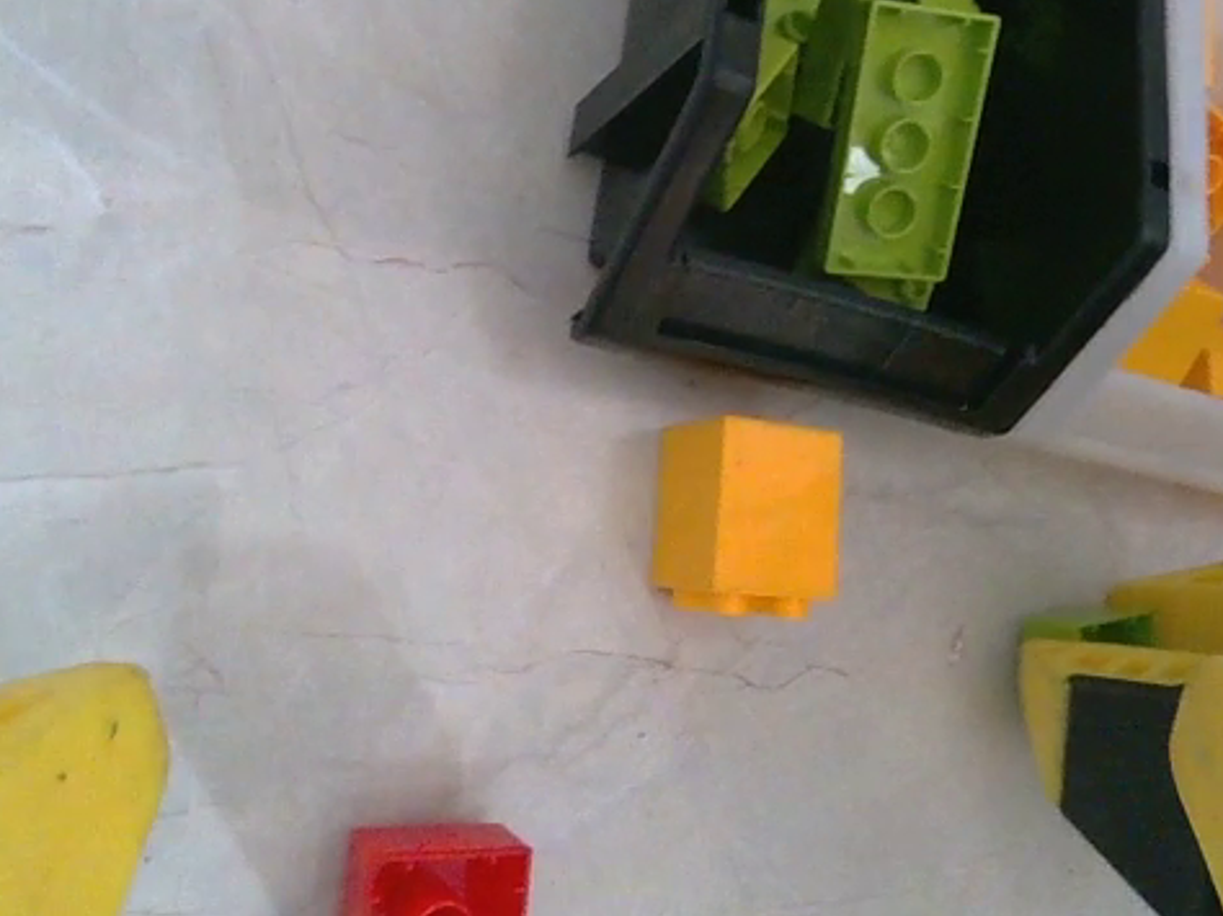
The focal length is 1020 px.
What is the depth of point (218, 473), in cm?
20.4
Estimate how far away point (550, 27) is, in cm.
25.6
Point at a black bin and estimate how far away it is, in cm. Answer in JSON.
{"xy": [697, 96], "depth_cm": 18.4}
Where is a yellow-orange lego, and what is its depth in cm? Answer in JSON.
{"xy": [744, 517], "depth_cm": 22.1}
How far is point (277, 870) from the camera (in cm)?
19.6
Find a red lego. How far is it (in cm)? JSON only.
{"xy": [442, 886], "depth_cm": 18.9}
